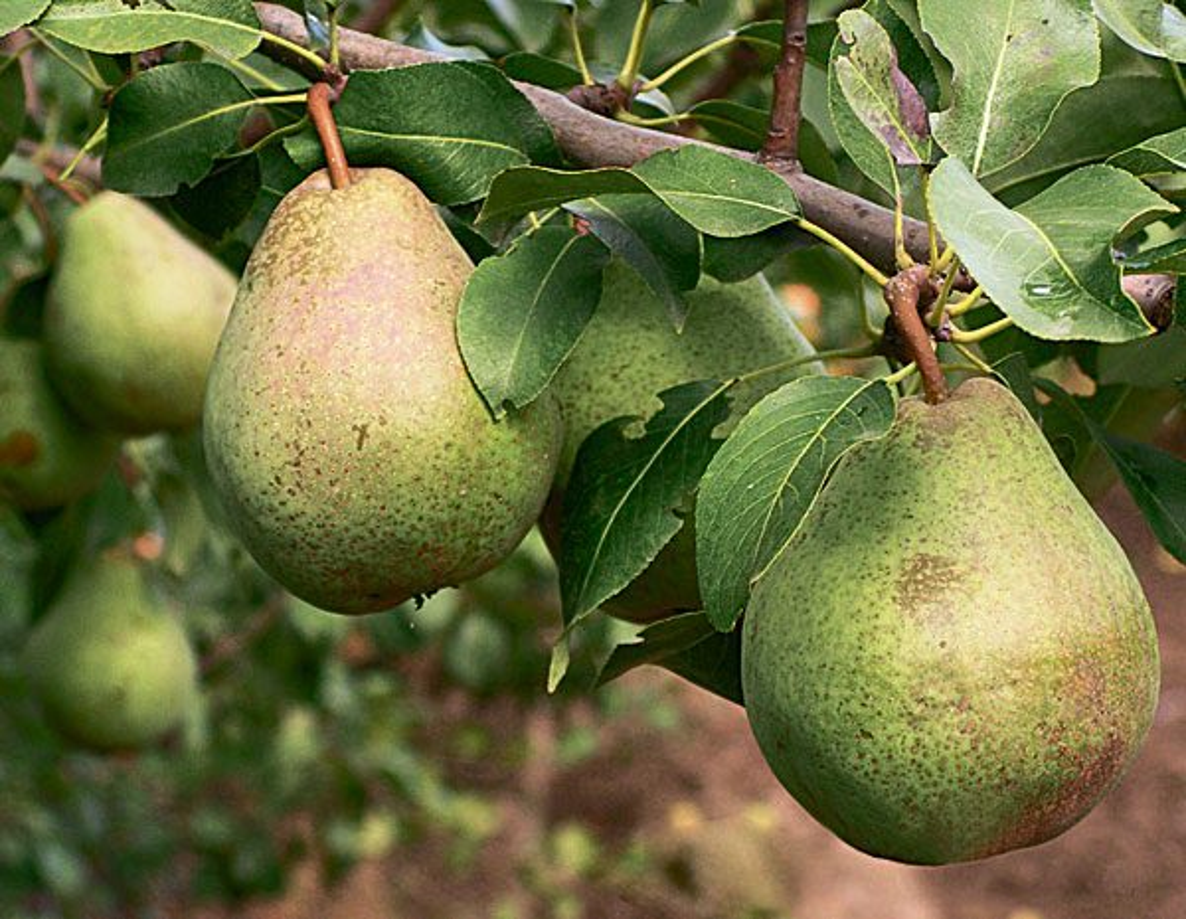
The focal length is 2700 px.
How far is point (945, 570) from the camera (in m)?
0.506
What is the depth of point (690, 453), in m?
0.569
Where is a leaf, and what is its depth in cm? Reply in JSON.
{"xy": [669, 180], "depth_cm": 53.0}
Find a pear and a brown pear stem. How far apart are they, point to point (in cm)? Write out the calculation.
Pear: pixel (951, 641), depth: about 49.7 cm
Brown pear stem: pixel (916, 329), depth: about 52.5 cm
Offset across the image: about 5.9 cm
Depth offset = 52.5 - 49.7 = 2.8 cm
Straight-line distance = sqrt(offset across the image^2 + depth offset^2) = sqrt(5.9^2 + 2.8^2) = 6.5 cm
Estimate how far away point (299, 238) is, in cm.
54.7
